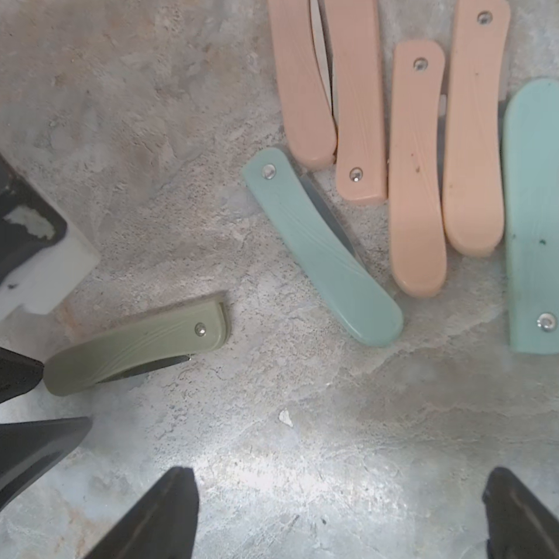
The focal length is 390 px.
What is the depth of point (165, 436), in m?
0.186
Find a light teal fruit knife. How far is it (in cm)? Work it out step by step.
Pixel: (316, 240)
Edges: (256, 155), (389, 343)
Apparent span = √((389 − 256)² + (343 − 155)²) = 230 px
Physical span ≈ 9.7 cm
Depth = focal length × physical span / apparent span = 390 × 9.7 / 230 = 16.4 cm
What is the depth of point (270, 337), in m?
0.178
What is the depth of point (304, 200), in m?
0.174
